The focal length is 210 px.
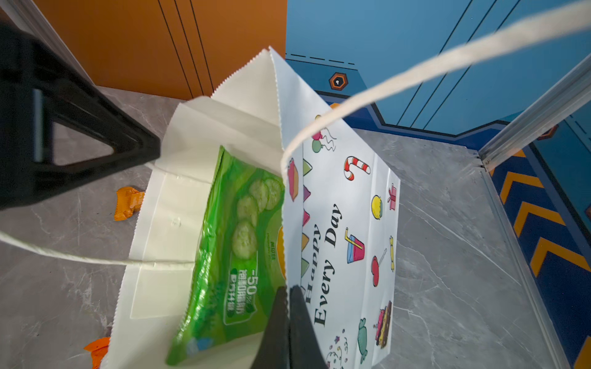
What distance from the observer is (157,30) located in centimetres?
48.6

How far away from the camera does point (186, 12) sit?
44.7 cm

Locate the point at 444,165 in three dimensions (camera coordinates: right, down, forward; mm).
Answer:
(403, -32, 535)

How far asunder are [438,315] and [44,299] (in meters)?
0.660

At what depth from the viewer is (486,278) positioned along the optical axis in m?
0.394

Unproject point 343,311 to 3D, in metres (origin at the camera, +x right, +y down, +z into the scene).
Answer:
(0.044, 0.100, 0.166)

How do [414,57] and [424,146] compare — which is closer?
[414,57]

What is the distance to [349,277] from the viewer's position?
0.577ft

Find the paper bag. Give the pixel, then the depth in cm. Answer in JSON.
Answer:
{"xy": [345, 223], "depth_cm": 17.8}

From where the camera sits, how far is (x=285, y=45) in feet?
1.533

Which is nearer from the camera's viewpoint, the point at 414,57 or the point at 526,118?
the point at 414,57

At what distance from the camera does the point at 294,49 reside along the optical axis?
1.545 ft

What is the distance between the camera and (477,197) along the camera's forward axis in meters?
0.489

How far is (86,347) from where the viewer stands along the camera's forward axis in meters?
0.286

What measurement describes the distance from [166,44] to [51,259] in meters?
0.481

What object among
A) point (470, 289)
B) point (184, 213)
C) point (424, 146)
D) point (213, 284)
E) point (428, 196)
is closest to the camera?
point (213, 284)

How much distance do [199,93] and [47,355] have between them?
57.4 centimetres

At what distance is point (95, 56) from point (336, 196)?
0.765 meters
